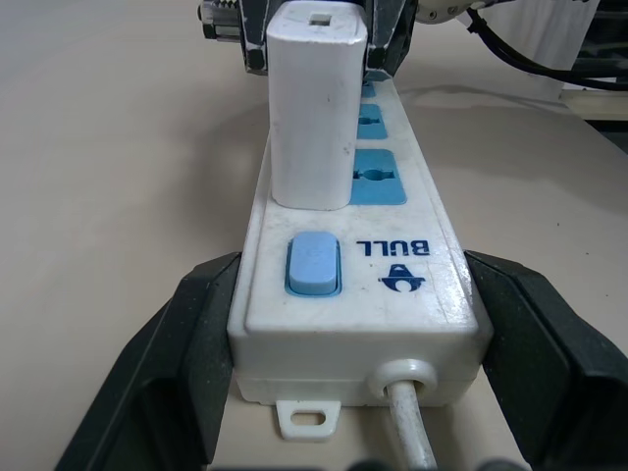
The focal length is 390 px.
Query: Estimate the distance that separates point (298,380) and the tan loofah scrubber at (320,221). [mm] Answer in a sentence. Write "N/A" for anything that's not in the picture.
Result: N/A
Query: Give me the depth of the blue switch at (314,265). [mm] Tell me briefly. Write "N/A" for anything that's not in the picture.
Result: Around 89 millimetres.
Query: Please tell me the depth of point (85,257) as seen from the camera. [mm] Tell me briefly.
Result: Roughly 137 millimetres from the viewpoint.
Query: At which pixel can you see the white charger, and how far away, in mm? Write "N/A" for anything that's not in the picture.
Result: (311,117), 92 millimetres
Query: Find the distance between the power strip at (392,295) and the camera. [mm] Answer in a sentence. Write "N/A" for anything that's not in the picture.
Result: It's roughly 86 millimetres from the lens.
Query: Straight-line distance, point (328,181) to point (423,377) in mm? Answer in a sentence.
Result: I get 54 millimetres.
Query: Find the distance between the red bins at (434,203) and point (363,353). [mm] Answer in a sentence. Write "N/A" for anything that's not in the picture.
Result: N/A
